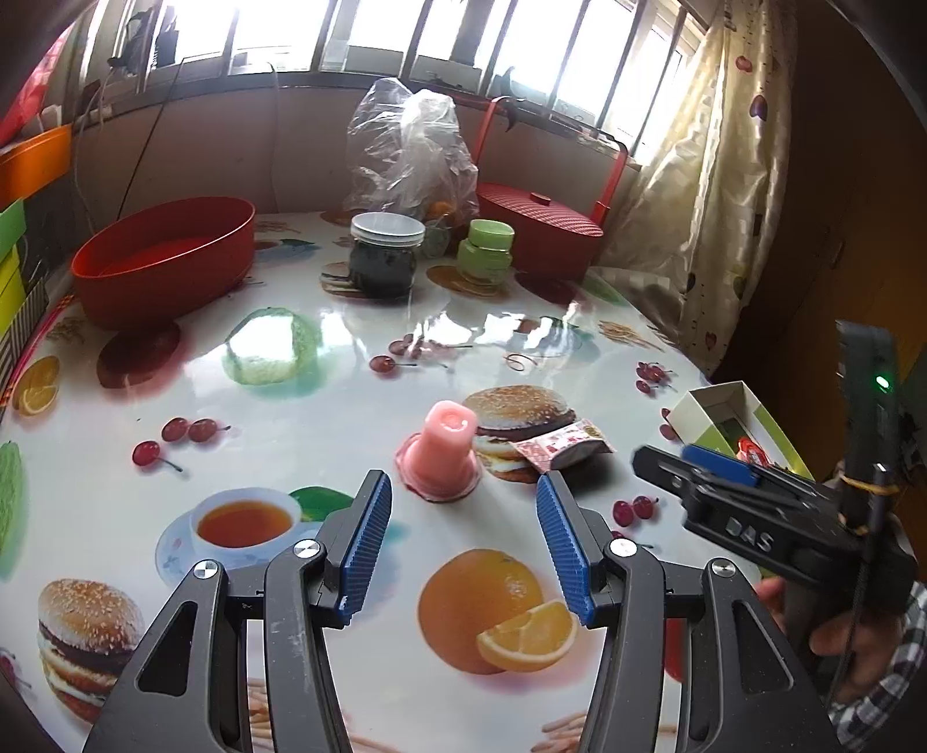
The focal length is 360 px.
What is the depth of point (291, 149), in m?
0.39
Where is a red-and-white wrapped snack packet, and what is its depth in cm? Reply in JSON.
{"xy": [565, 446], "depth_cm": 21.1}
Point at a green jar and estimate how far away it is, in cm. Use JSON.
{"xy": [487, 249], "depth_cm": 36.0}
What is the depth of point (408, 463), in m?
0.19
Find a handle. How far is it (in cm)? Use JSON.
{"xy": [616, 178], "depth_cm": 45.3}
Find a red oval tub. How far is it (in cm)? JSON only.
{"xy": [165, 261], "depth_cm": 19.0}
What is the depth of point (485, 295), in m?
0.37
